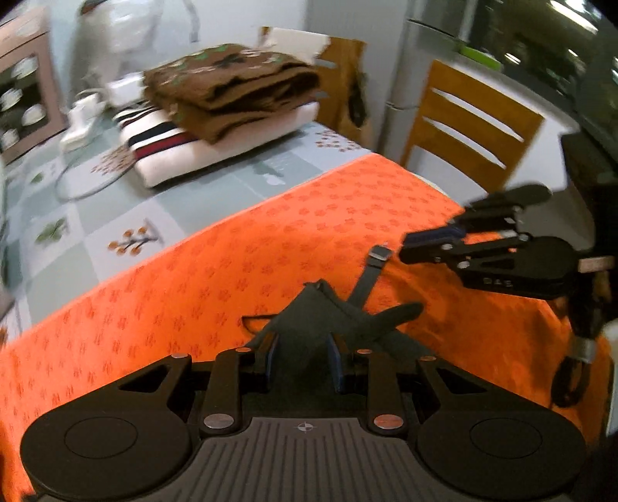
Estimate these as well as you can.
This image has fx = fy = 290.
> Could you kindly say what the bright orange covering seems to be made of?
Fabric
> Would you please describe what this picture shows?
A gripper's black jaws are over a dark garment on a table with an orange patterned cloth, with folded fabrics and wooden chairs behind and another black gripper at the right.
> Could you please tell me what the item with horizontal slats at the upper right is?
A wooden chair
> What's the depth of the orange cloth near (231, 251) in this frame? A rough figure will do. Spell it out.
Twenty-seven centimetres.
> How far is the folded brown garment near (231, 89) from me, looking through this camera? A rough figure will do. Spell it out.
Twenty-seven centimetres.
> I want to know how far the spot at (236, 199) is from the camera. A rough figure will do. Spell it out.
Thirty-two centimetres.
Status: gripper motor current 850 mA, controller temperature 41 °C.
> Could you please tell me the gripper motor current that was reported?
850 mA
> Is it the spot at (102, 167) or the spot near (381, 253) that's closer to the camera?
The spot near (381, 253).
